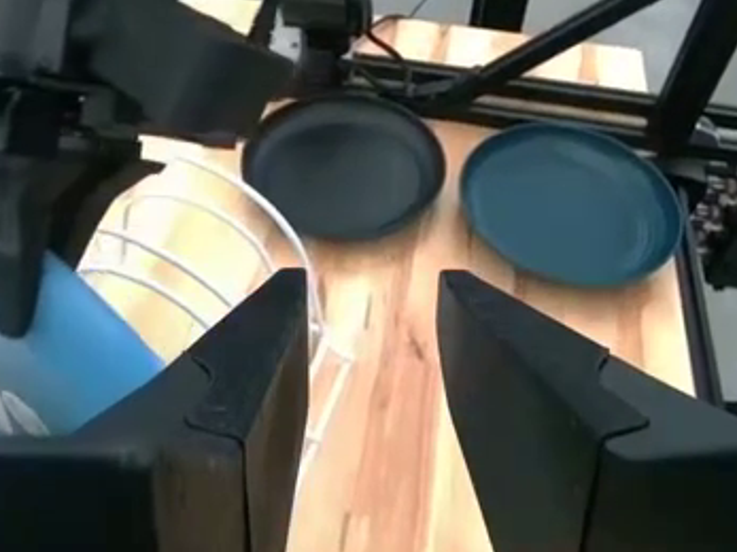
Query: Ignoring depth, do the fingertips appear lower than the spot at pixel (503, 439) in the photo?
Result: No.
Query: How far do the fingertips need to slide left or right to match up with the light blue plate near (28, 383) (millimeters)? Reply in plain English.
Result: The left/right gap between the gripper fingers and the light blue plate near (28, 383) measures 119 mm to the left.
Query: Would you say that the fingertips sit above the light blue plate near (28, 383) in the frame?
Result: Yes.
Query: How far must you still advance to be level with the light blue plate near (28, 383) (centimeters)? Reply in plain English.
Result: Moving straight along its axis, the tool tip reaches the level of the light blue plate near (28, 383) after 12.1 cm.
